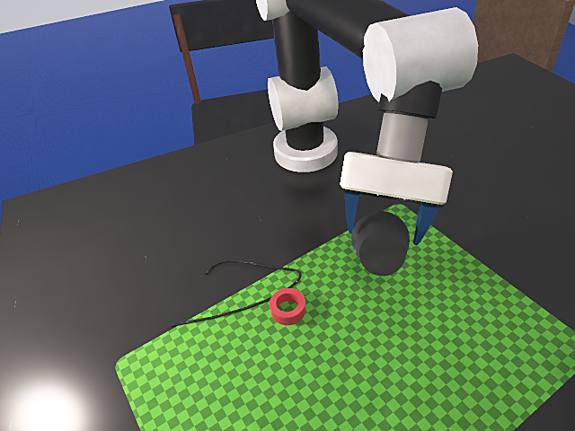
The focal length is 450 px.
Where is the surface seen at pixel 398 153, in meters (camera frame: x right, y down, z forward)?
(0.137, -0.076, 0.557)

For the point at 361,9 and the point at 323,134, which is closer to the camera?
the point at 361,9

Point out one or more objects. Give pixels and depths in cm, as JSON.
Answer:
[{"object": "cup", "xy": [381, 242], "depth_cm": 56.6}]

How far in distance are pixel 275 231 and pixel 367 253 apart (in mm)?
231

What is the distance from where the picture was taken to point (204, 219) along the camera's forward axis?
80.3 centimetres

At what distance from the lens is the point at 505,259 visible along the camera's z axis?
2.235 ft

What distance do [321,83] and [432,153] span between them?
26.9 cm

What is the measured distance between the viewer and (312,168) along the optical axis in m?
0.866

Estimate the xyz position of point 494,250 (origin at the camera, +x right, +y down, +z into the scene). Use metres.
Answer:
(0.320, 0.055, 0.694)

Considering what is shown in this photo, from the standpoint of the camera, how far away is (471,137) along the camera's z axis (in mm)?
914

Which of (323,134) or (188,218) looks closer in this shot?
(188,218)

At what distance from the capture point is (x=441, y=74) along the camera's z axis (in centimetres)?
53.0

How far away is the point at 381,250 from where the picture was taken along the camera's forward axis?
1.862 ft

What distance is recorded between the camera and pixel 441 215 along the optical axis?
759mm

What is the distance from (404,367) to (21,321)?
1.800 feet

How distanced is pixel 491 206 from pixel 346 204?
0.324 m

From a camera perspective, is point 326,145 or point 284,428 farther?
point 326,145

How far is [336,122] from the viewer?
39.22 inches
